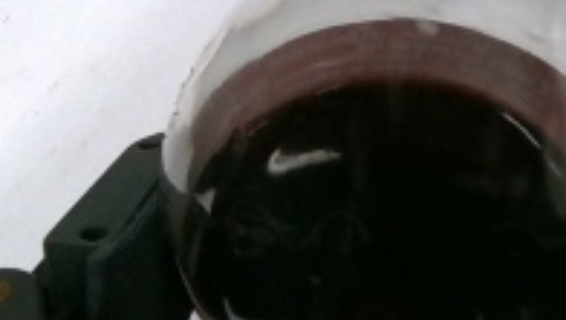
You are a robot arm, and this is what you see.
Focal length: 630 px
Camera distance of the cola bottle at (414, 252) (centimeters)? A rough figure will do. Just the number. 7
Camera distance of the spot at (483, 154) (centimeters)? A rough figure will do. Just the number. 6
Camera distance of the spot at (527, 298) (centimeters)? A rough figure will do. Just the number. 7
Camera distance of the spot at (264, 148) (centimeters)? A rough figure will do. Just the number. 7
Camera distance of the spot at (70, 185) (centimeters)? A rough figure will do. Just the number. 26
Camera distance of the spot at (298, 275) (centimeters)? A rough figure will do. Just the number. 7
